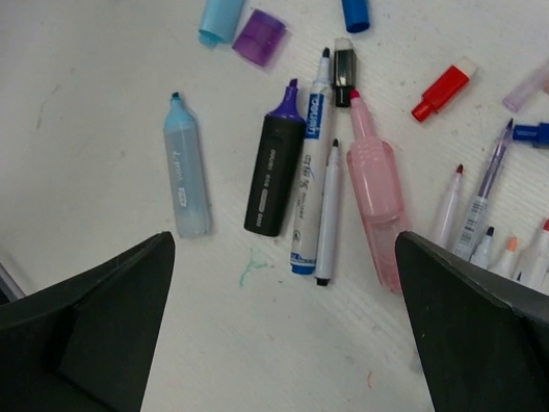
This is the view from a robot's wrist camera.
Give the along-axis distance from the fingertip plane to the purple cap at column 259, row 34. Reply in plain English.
The axial distance from the jaws to the purple cap at column 259, row 34 is 15.7 cm.

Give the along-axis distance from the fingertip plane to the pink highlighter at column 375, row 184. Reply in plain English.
The axial distance from the jaws to the pink highlighter at column 375, row 184 is 6.1 cm.

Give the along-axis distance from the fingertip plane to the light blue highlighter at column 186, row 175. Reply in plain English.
The axial distance from the jaws to the light blue highlighter at column 186, row 175 is 9.4 cm.

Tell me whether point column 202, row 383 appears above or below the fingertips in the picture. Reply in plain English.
Point column 202, row 383 appears below the fingertips in the picture.

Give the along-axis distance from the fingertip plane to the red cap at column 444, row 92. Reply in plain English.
The axial distance from the jaws to the red cap at column 444, row 92 is 9.6 cm.

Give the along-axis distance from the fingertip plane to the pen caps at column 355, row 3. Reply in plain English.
The axial distance from the jaws to the pen caps at column 355, row 3 is 15.3 cm.

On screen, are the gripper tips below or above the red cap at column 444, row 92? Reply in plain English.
The gripper tips appear below the red cap at column 444, row 92 in the photo.

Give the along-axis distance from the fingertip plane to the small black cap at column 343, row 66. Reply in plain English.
The axial distance from the jaws to the small black cap at column 343, row 66 is 12.4 cm.

